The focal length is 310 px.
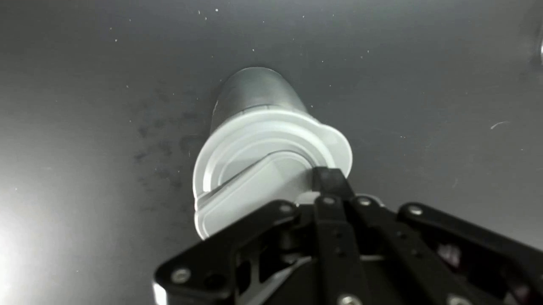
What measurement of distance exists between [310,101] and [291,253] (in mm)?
303

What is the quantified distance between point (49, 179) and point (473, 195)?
0.60 metres

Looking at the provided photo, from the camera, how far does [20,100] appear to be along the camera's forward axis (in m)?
0.37

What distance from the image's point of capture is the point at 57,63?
0.36m

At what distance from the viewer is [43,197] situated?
16.41 inches

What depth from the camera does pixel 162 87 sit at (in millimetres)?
381

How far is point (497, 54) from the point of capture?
0.40 m

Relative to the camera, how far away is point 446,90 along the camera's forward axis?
414 millimetres

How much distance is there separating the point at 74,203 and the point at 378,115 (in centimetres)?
42.9

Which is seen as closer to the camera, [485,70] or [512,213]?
[485,70]

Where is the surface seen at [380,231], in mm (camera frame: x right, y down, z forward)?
(35, 25, 101)

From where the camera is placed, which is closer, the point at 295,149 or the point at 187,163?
the point at 295,149

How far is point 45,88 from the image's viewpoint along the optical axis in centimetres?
37.0

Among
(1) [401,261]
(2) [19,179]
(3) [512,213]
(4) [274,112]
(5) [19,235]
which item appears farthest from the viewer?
(3) [512,213]

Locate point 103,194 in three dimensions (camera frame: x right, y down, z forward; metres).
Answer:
(-0.230, 0.055, 0.423)

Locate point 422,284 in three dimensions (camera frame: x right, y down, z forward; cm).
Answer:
(3.6, 3.2, 7.6)

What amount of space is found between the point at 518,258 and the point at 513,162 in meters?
0.46

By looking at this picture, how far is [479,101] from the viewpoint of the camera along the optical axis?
0.42 meters

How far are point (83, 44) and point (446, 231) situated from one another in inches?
15.87

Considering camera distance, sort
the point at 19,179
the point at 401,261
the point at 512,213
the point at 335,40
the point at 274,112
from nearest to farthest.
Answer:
the point at 401,261
the point at 274,112
the point at 335,40
the point at 19,179
the point at 512,213

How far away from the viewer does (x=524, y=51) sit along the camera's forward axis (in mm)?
406

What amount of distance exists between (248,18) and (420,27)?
0.21m

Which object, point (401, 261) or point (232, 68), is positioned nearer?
point (401, 261)
